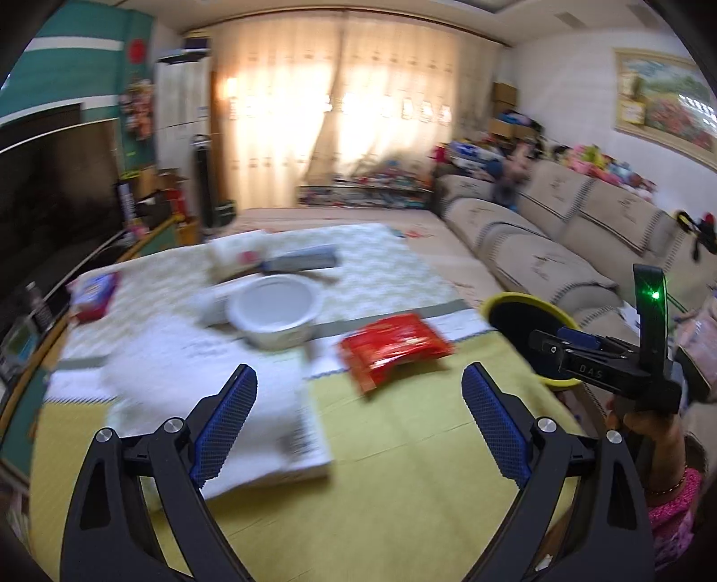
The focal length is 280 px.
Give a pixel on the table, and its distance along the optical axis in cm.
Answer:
(403,484), 17.3 cm

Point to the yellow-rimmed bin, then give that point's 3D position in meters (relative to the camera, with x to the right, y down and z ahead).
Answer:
(524, 309), at (0.340, 0.027, 0.479)

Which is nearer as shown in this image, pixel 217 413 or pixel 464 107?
pixel 217 413

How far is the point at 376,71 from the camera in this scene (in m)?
2.048

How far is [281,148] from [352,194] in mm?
889

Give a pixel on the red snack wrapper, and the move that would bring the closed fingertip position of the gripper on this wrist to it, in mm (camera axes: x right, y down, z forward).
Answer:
(395, 349), offset (38, 17, 130)

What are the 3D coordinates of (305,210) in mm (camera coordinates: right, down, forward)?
(-456, -769, 2387)

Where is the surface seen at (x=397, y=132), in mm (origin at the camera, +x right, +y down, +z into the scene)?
(427, -1682, 2460)

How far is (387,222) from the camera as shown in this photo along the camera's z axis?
2170mm

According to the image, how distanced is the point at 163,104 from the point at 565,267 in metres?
3.074

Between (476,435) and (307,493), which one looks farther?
(476,435)

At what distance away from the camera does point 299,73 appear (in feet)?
6.562

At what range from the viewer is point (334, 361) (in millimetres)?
276

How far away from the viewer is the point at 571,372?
6.56 inches

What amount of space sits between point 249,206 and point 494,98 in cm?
294.9

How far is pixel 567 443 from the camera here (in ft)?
0.174

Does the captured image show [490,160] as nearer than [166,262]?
No

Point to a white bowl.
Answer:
(276,315)

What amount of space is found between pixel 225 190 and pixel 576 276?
9.758 feet

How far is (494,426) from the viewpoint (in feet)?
0.251

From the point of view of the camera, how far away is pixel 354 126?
2.405 meters
